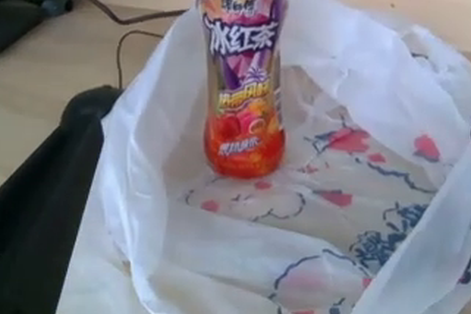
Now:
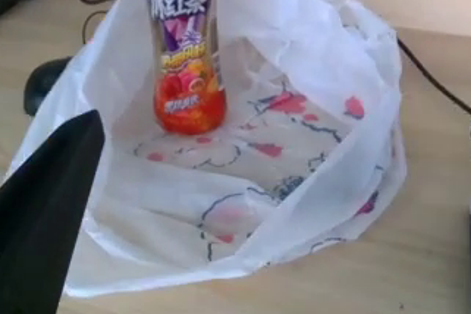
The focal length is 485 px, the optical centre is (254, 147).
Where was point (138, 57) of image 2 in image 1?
[185, 88]
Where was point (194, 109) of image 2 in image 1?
[253, 152]
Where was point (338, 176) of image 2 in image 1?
[432, 241]
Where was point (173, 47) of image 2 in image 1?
[234, 85]
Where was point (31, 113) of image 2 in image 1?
hidden
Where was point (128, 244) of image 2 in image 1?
out of view
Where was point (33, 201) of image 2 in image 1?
on the gripper
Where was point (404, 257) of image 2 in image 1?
out of view
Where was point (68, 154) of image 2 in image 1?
on the gripper
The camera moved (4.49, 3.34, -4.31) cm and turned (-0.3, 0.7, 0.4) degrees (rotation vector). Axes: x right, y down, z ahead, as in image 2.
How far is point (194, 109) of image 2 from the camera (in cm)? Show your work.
In image 1: (253, 152)
Lens distortion: small
With the camera's turn undone = (253, 152) rotated by (0.3, -0.7, -0.4) degrees = (247, 149)
Shift in x = 247 - 194 = 53 px
Pixels from centre = 247 - 254 = -7 px
Depth = (focal length * move right - pixels from centre * move ahead) / shift = (485 * 4.49 - (-7) * (-4.31)) / 53 = (2177.65 - 30.17) / 53 = 2147.48 / 53 = 40.5 cm
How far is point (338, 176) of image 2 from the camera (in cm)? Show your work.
In image 1: (432, 241)
Lens distortion: small
With the camera's turn undone = (432, 241) rotated by (0.3, -0.7, -0.4) degrees = (426, 237)
Shift in x = 426 - 338 = 88 px
Pixels from centre = 426 - 254 = 172 px
Depth = (focal length * move right - pixels from centre * move ahead) / shift = (485 * 4.49 - 172 * (-4.31)) / 88 = (2177.65 - (-741.32)) / 88 = 2918.97 / 88 = 33.2 cm
